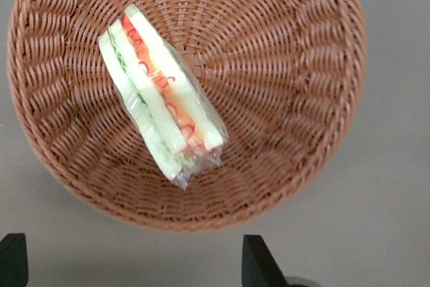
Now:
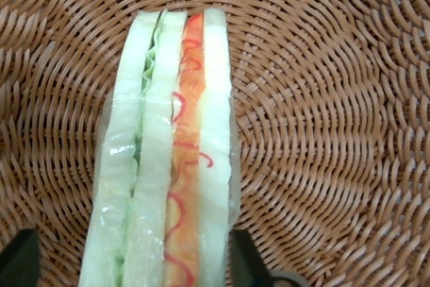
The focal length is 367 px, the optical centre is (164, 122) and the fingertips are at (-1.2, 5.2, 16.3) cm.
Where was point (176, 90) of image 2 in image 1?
[138, 60]
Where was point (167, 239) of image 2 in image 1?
[176, 121]
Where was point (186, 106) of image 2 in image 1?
[147, 64]
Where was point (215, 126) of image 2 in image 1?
[165, 62]
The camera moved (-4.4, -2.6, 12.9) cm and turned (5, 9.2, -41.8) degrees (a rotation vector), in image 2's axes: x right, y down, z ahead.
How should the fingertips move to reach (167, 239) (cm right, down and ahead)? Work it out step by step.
In image 1: (176, 121)
Lens distortion: small
Without the rotation = (176, 121) rotated by (-5, -9.2, 41.8) degrees = (108, 138)
Disparity in y = 138 − 239 = -101 px
Pixels from centre = 138 − 122 = 16 px
Depth = (focal length × move down − pixels from centre × move ahead) / disparity = (367 × (-2.6) − 16 × 12.9) / (-101) = (-954.2 − 206.4) / (-101) = -1160.6 / (-101) = 11.5 cm
Right of the camera = (x − centre x) × depth / focal length = (167 − 164) × 11.5 / 367 = 0.1 cm
Down from the camera = (y − centre y) × depth / focal length = (239 − 122) × 11.5 / 367 = 3.7 cm
From the fingertips = (right, down, depth) − fingertips = (0.1, 3.7, 11.5) − (-1.2, 5.2, 16.3) = (1.3, -1.5, -4.8) cm
Between the fingers? no
